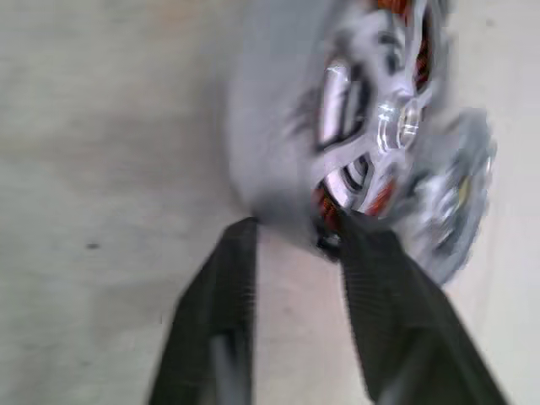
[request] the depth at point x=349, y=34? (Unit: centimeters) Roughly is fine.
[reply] Approximately 9cm.
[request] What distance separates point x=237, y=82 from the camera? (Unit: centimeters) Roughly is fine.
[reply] Approximately 8cm.
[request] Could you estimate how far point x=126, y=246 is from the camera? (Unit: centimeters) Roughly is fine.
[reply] Approximately 9cm.
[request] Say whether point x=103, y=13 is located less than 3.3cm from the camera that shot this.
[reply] No.
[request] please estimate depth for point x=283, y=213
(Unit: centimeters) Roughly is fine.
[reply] Approximately 9cm.
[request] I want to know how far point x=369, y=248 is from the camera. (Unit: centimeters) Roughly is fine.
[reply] Approximately 7cm.
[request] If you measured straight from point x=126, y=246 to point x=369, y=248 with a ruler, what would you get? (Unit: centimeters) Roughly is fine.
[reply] Approximately 6cm.
